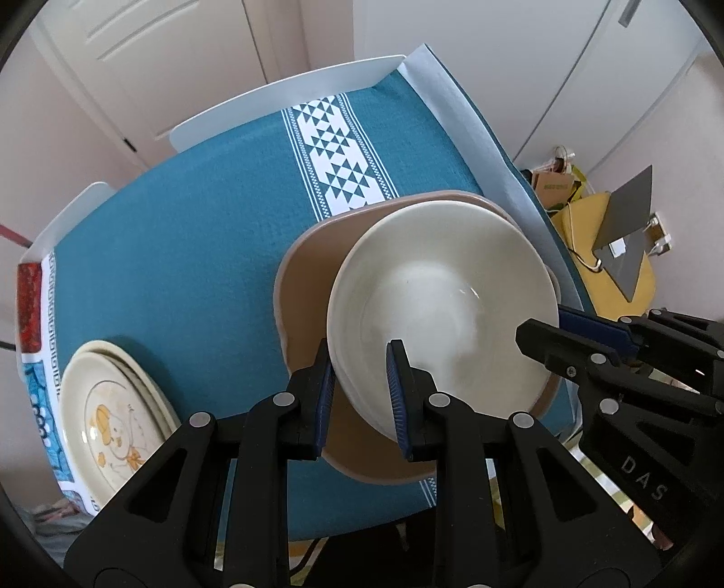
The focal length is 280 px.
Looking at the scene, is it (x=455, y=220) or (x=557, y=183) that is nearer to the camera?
(x=455, y=220)

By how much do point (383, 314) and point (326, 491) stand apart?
0.136 meters

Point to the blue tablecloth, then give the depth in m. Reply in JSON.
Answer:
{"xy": [181, 244], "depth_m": 0.197}

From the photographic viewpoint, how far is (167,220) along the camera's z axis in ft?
0.661

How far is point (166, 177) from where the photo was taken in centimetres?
21.0

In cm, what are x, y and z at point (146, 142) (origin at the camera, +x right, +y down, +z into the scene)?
(-92.5, -63.5, 80.3)

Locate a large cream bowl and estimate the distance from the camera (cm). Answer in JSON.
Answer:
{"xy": [444, 312], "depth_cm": 14.7}

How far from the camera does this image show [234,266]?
195 mm

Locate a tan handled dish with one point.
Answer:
[308,290]

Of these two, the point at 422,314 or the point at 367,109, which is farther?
the point at 367,109

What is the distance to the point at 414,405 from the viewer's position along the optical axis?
0.076 m

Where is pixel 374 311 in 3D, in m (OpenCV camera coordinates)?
(0.008, 0.012, 0.143)

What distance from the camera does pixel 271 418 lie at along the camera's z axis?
2.65 inches

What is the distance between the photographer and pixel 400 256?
13.9 centimetres

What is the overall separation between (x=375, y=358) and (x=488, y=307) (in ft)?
0.228

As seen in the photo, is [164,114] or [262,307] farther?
[164,114]

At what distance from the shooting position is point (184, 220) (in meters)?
0.202

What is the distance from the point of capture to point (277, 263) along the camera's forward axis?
196 millimetres

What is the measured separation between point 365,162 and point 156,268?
20.1 centimetres

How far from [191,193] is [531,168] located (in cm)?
87.8
